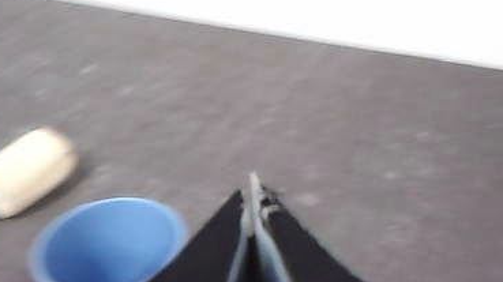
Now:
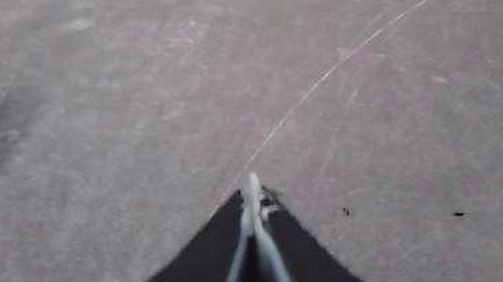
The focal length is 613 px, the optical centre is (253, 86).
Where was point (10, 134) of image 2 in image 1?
out of view
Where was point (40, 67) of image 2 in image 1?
hidden
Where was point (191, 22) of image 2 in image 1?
[406, 218]
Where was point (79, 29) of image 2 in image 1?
[310, 204]
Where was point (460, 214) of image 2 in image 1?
out of view
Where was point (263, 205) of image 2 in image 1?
on the gripper
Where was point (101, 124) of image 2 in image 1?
out of view
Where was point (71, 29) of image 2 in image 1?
[303, 202]
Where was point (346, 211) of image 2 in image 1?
out of view
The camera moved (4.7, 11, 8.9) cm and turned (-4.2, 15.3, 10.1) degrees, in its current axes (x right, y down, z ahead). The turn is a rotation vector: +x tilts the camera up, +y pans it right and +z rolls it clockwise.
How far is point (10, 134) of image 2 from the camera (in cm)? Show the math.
In image 1: out of view, so can't triangulate
Estimated depth ≈ 35.1 cm
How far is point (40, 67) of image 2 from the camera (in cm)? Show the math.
In image 1: hidden, so can't triangulate
Estimated depth ≈ 41.2 cm
